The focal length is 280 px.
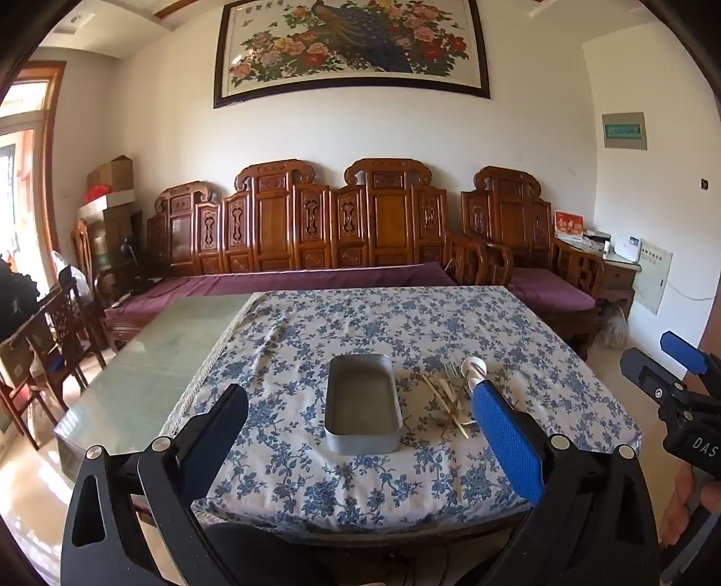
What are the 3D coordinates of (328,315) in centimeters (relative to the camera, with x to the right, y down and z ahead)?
(-9.8, 2.6, 84.6)

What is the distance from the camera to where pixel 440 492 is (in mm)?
328

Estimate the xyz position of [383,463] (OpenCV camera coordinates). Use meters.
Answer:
(0.036, 0.247, 0.387)

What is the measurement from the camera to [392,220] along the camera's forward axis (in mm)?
1594

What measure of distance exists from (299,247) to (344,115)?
2.917 feet

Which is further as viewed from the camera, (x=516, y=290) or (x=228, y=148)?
(x=228, y=148)

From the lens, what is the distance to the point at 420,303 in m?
0.905

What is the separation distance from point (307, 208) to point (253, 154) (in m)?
0.545

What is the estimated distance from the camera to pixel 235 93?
1288mm

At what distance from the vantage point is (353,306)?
0.893 meters

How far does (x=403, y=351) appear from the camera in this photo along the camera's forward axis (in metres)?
0.667

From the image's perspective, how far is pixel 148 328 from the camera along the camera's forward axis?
77.8 cm

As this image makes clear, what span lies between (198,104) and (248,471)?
7.023 feet

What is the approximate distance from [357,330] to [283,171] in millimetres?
1258

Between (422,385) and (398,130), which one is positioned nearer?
(422,385)

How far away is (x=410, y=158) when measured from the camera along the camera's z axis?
1.503 meters

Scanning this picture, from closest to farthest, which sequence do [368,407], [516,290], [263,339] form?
1. [368,407]
2. [263,339]
3. [516,290]

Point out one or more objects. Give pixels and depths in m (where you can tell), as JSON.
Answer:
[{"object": "glass-topped table", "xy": [157, 360]}, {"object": "blue floral tablecloth", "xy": [405, 325], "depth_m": 0.783}, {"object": "empty grey metal tin", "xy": [362, 442], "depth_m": 0.387}]
